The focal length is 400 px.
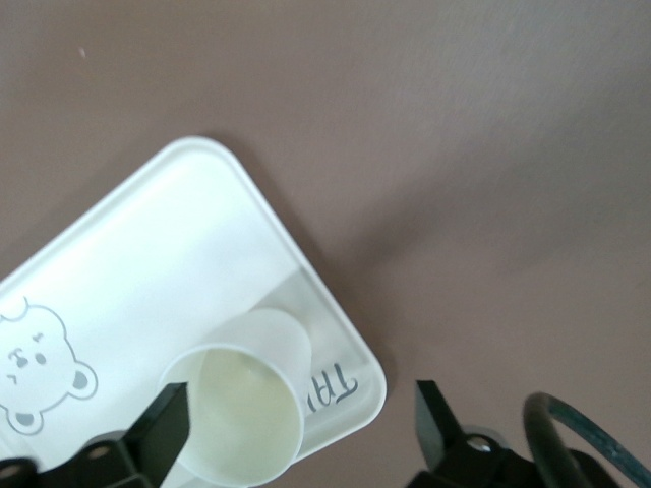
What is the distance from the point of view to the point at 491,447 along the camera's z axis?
10.2 centimetres

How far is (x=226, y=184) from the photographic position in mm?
250

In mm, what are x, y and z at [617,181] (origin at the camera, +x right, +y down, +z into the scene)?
(170, -38, 228)

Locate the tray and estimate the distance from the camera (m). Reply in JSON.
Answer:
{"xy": [153, 255], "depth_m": 0.264}

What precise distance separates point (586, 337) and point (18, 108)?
1.323 feet

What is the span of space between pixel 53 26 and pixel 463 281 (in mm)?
311

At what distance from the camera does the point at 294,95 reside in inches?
9.56

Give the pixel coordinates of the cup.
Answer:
(238, 408)

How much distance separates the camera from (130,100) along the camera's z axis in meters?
0.26

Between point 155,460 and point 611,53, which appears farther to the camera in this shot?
point 611,53

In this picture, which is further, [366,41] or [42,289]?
[42,289]

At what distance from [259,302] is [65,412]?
177 millimetres

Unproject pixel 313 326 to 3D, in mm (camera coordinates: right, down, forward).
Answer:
(-9, 54, 262)

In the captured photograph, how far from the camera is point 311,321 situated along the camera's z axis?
0.26 meters

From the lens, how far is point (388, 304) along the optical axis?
25.9 cm

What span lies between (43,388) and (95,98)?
215 millimetres

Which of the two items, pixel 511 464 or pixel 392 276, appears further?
pixel 392 276

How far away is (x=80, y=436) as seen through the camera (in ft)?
0.97

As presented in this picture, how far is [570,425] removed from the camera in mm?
155
